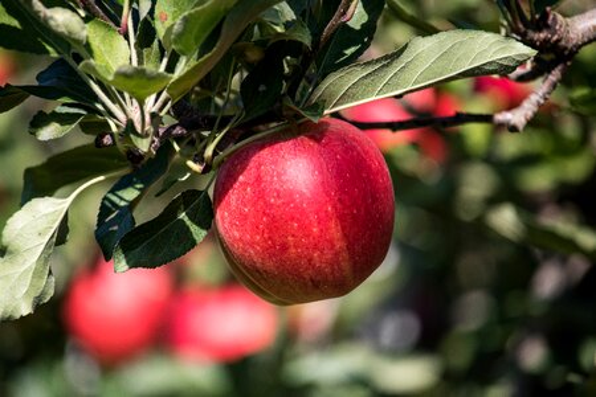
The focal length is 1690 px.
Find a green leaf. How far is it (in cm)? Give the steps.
Position in the image: (421, 68)
Edge pixels: (313, 94), (522, 44)
Apparent size = sqrt((522 - 313)^2 + (94 - 44)^2) = 215 px
Real size ≈ 8.8 cm
Distance = focal length * real size / apparent size = 1690 * 8.8 / 215 = 69.2 cm
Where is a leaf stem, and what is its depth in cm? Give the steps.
Position in the image: (98, 93)
Edge pixels: (65, 56), (125, 123)
Apparent size = sqrt((125 - 65)^2 + (123 - 56)^2) = 90 px
Real size ≈ 3.7 cm
Distance = focal length * real size / apparent size = 1690 * 3.7 / 90 = 69.5 cm
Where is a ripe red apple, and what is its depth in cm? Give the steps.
Position in the image: (305, 212)
Edge pixels: (237, 277), (374, 144)
Apparent size = sqrt((374 - 237)^2 + (277 - 144)^2) = 191 px
Real size ≈ 7.9 cm
Distance = focal length * real size / apparent size = 1690 * 7.9 / 191 = 69.9 cm
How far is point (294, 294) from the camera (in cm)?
71.7
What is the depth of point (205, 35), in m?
0.65
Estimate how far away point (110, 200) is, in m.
0.74
